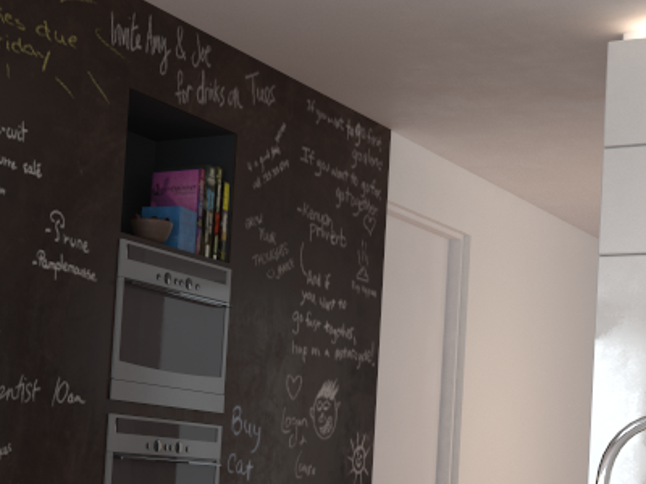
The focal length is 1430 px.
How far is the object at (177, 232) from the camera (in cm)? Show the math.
Edge pixels: (140, 216), (197, 216)
Actual size ≈ 17.8 cm
Size in the image = 197 − 140 = 57 px
Depth = focal length × actual size / size in the image = 1430 × 17.8 / 57 = 446.6 cm
